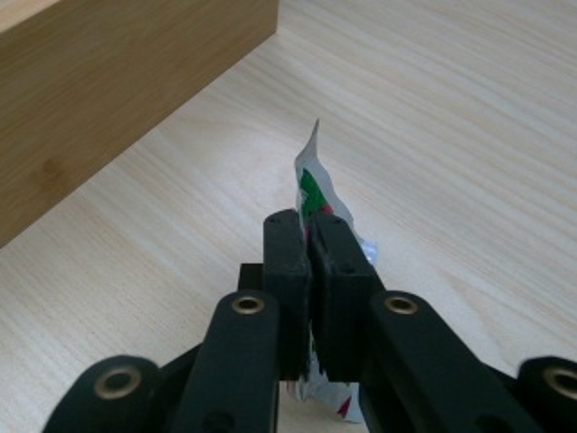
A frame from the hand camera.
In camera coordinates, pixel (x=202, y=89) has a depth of 20.0 cm.
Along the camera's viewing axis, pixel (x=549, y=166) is 19.9 cm out.
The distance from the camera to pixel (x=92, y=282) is 14.9 cm.
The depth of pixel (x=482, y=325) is 15.7 cm.
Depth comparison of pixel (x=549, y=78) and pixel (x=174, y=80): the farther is pixel (x=549, y=78).
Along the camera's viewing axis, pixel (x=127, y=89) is 15.7 cm out.
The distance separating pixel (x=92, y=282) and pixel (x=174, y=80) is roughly 9.6 cm.
